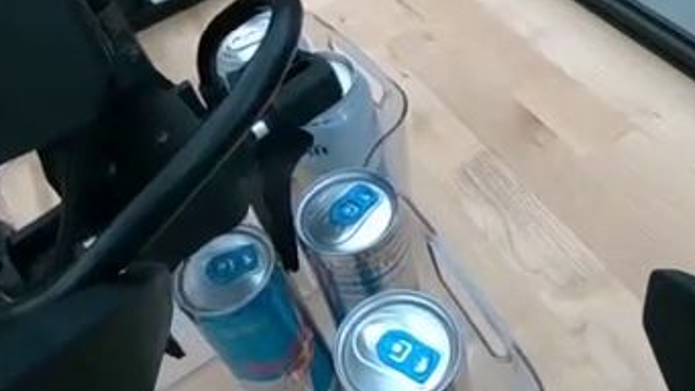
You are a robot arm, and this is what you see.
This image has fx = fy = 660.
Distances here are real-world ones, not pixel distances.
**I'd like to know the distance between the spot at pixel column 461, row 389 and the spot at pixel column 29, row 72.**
19.3 cm

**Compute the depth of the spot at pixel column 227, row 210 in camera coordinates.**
22.3 cm

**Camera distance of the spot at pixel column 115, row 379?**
8.7 cm

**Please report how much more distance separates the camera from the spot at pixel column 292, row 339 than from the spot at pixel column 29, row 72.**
17.2 cm

